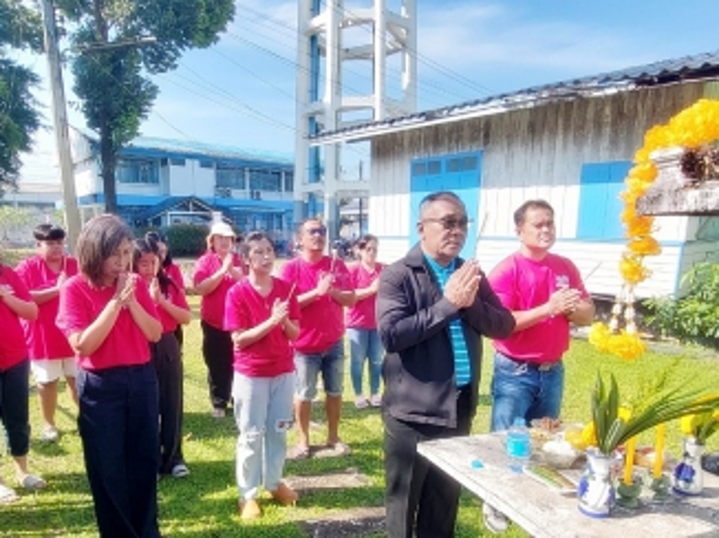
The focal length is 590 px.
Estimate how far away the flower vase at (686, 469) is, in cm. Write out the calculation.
Endpoints: (690, 435), (686, 495)
True size ≈ 22.3 cm
Size in pixels = √((690 - 686)² + (495 - 435)²) = 60 px
Depth = focal length × true size / size in pixels = 590 × 22.3 / 60 = 219.3 cm
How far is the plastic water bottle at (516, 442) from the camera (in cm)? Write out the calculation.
Endpoints: (519, 418), (519, 472)
True size ≈ 22.5 cm
Size in pixels = 472 - 418 = 54 px
Depth = focal length × true size / size in pixels = 590 × 22.5 / 54 = 245.8 cm
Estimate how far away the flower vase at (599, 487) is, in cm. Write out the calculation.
Endpoints: (597, 448), (594, 518)
True size ≈ 23.4 cm
Size in pixels = √((597 - 594)² + (518 - 448)²) = 70 px
Depth = focal length × true size / size in pixels = 590 × 23.4 / 70 = 197.2 cm
